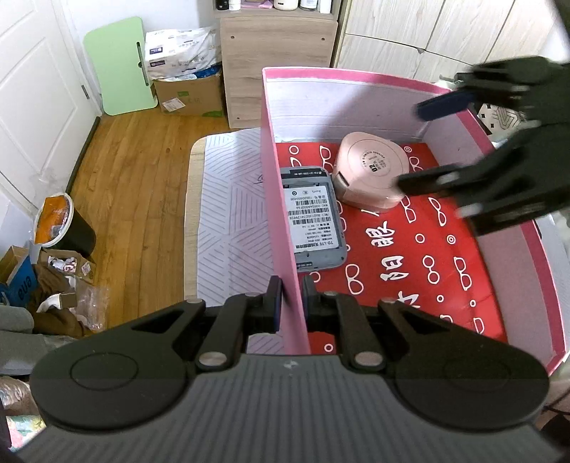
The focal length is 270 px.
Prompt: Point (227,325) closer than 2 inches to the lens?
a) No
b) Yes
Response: a) No

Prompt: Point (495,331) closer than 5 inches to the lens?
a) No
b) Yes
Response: a) No

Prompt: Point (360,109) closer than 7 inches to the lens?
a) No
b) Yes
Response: a) No

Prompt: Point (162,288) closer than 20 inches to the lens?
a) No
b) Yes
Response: a) No

